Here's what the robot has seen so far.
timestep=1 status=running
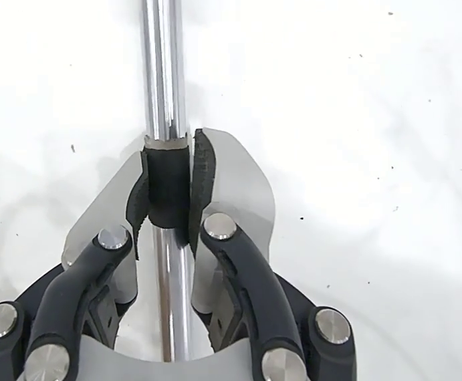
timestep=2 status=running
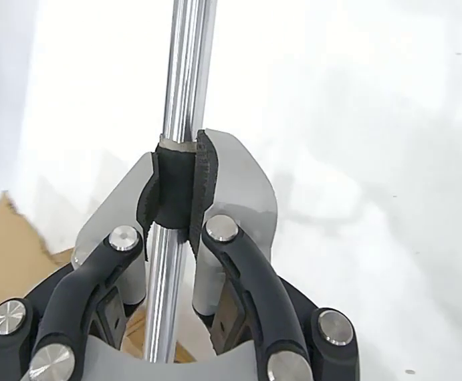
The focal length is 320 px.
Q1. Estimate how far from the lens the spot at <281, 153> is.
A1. Maybe 24.3 cm.

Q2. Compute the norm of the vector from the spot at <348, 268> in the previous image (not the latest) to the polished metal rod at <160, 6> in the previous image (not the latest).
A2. About 13.5 cm apart.

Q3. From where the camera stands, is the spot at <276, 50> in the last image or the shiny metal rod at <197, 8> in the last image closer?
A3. The shiny metal rod at <197, 8> in the last image, it seems.

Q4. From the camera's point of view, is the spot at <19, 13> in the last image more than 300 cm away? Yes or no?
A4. No.

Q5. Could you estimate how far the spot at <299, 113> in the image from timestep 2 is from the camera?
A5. 22.9 cm, roughly.

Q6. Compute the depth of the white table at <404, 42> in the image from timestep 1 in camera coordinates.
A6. It's about 12.1 cm away.

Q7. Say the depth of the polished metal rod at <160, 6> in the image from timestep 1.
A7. 10.8 cm.

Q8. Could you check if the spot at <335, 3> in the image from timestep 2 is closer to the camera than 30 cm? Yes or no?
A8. Yes.

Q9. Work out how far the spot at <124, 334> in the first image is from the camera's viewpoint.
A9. It's about 16.5 cm away.

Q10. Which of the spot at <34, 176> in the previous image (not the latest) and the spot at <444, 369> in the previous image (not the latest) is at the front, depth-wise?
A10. It looks like the spot at <34, 176> in the previous image (not the latest) is nearer.

